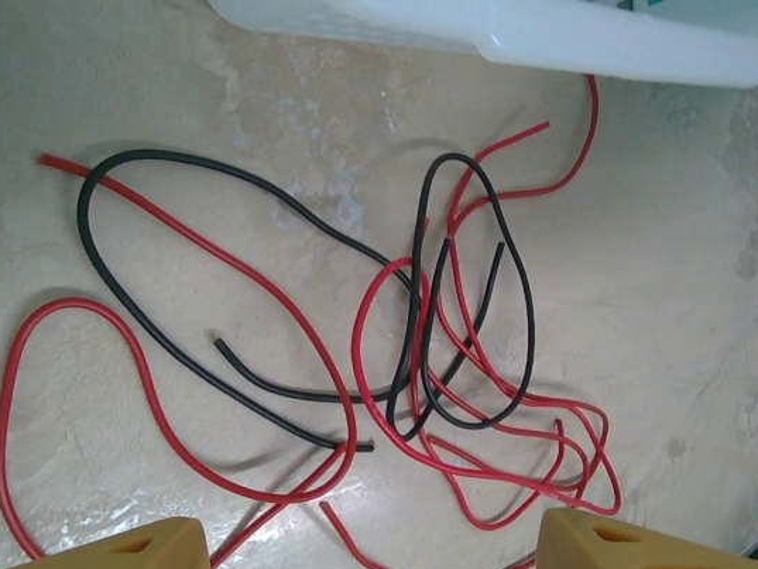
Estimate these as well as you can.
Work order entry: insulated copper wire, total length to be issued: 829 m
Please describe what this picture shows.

Several red and black wires lie loosely curled and tangled on a worn, pale surface, with part of a white plastic container at the top and two yellowish gripper fingers at the bottom.

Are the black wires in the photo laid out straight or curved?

Curved and looped

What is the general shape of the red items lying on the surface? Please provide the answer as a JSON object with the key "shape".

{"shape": "long, thin and curved"}

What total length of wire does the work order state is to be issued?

829 m

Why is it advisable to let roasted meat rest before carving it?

Resting allows the juices to redistribute, so the meat loses less moisture when it is carved.

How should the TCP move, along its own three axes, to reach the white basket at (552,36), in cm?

right: 4.4 cm, then up: 7.9 cm, then forward: 8.1 cm

